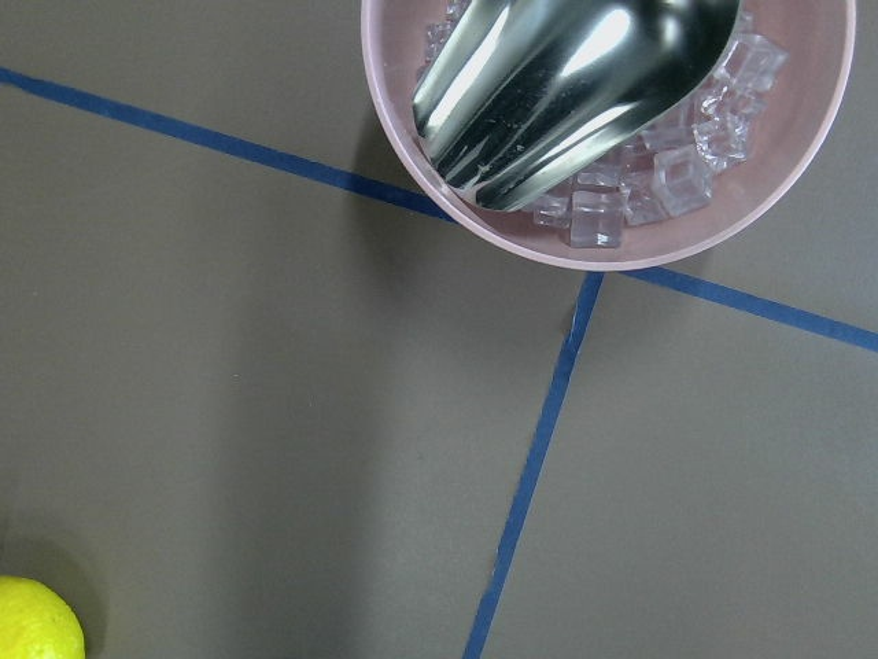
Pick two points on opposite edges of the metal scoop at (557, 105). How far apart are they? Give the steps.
Physical span: about 11.4 cm
Edges: (413, 105), (674, 105)
Apparent span = 674 - 413 = 261 px
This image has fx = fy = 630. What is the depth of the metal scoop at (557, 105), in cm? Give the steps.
Depth = focal length * physical span / apparent span = 630 * 11.4 / 261 = 27.5 cm
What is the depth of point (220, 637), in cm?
37.9
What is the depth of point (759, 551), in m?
0.369
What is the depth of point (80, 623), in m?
0.380
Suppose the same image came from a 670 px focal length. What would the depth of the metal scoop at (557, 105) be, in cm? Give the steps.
Depth = focal length * physical span / apparent span = 670 * 11.4 / 261 = 29.3 cm
